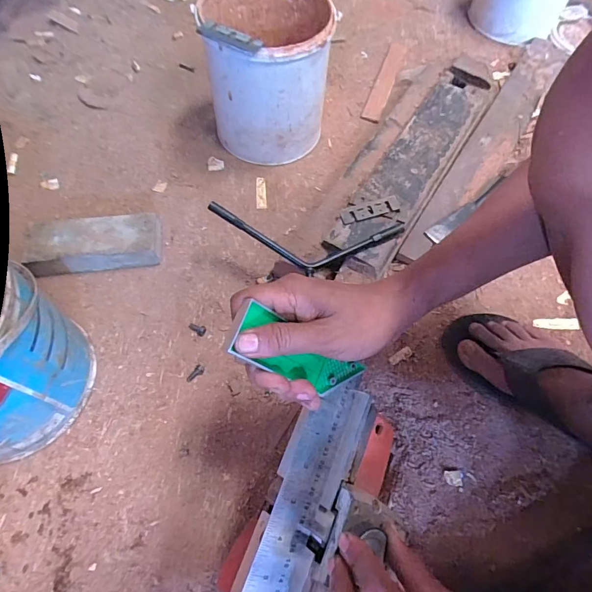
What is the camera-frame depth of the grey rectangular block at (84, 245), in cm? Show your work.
Edge pixels: (23, 251), (162, 238)
True span parallel to the image plane ~ 18.5 cm
Span in the image = sqrt((162 - 23)**2 + (251 - 238)**2) = 140 px
Focal length ~ 400 px
Depth = focal length * true span / span in the image = 400 * 18.5 / 140 = 52.9 cm
